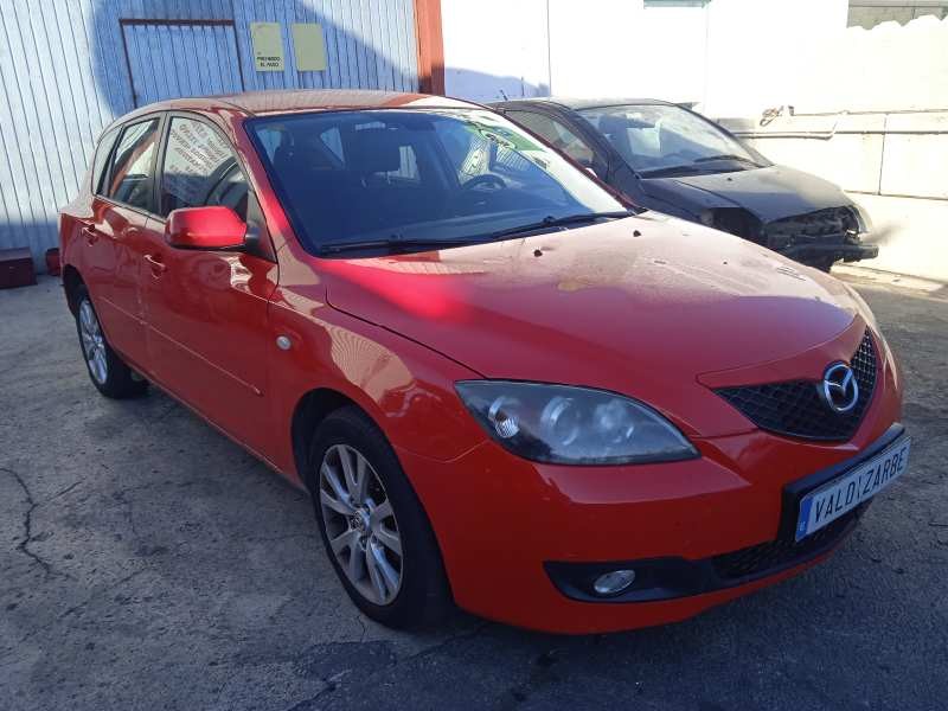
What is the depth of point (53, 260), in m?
8.82
